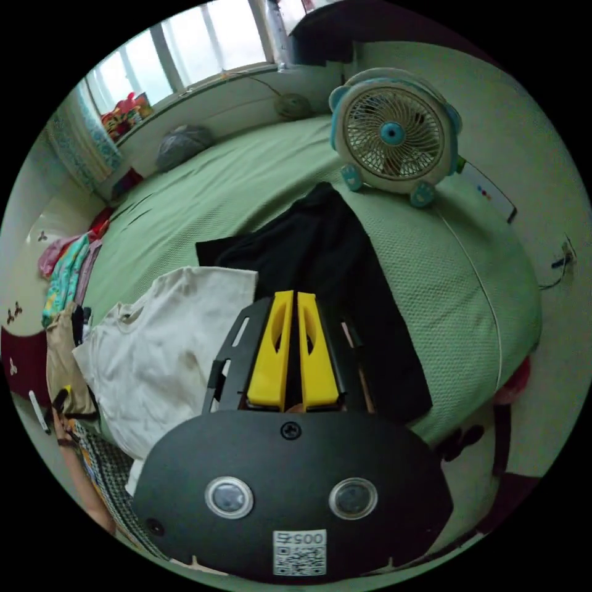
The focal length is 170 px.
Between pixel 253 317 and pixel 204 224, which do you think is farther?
pixel 204 224

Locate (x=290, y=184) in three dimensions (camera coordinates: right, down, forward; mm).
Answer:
(-20, -265, 345)

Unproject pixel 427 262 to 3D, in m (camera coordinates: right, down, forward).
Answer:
(0.231, -0.066, 0.254)

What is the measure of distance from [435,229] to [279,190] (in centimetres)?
35.1

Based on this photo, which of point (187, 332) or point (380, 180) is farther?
point (380, 180)

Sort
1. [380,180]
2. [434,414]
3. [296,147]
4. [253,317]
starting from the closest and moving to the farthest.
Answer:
[253,317]
[434,414]
[380,180]
[296,147]

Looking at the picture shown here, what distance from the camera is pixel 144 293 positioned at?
1.082 feet

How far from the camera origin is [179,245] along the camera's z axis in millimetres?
367

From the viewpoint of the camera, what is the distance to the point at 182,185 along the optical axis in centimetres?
56.2

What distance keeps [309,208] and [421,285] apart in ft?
0.773

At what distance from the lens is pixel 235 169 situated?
0.500 metres

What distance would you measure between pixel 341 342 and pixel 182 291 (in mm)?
320

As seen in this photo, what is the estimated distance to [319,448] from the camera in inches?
1.56

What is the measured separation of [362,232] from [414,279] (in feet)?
0.380

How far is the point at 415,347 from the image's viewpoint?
8.47 inches

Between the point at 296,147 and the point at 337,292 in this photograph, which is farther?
the point at 296,147

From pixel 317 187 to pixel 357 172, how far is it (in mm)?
139

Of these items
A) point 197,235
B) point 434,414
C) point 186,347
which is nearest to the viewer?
point 434,414

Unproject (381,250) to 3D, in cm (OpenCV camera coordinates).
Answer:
(14.6, -8.7, 27.6)

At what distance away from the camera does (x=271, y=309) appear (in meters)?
0.100

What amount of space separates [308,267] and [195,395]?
0.908 ft

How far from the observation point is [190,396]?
0.226 meters

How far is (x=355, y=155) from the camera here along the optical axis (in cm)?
29.4
